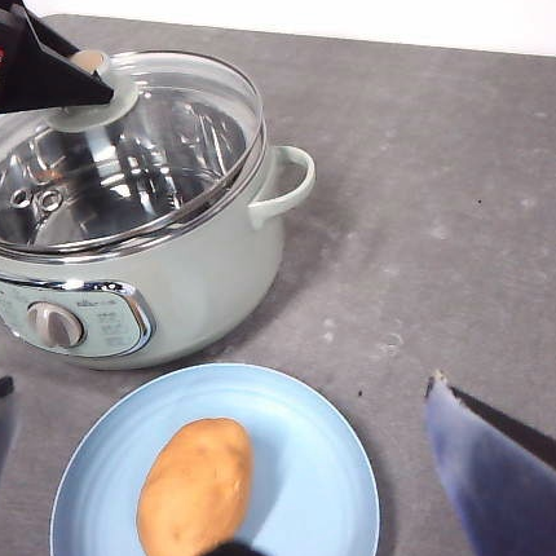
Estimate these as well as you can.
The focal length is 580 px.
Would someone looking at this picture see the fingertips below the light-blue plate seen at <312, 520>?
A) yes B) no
B)
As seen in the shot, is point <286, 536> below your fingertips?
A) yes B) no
A)
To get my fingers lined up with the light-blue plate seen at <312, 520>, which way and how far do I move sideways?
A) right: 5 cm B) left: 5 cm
A)
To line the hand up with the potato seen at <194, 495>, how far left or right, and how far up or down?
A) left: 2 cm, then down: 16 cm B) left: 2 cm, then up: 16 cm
A)
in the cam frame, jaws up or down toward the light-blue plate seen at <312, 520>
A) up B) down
B)
